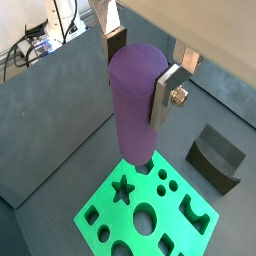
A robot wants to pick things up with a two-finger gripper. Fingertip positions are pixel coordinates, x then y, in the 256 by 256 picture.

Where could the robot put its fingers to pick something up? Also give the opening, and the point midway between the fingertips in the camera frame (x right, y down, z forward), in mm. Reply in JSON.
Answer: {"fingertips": [[210, 184], [219, 165]], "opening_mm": 53, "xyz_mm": [233, 89, 404]}

